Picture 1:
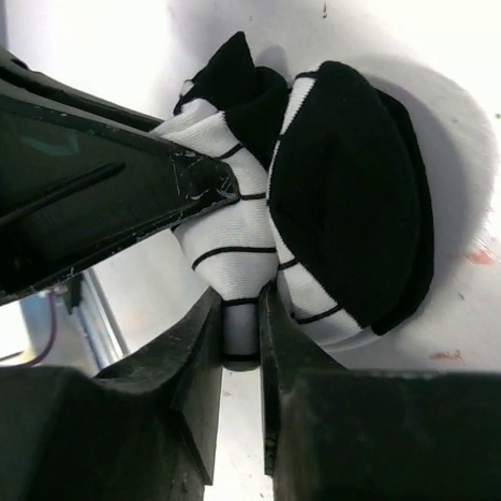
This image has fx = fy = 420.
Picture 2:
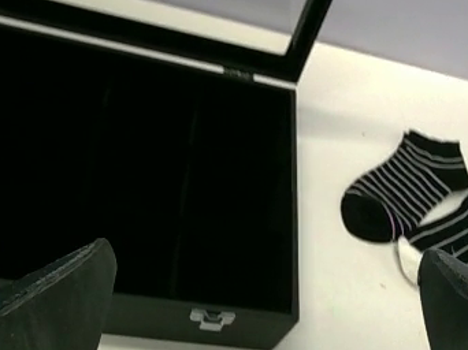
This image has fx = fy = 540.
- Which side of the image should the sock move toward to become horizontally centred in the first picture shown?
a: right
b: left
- b
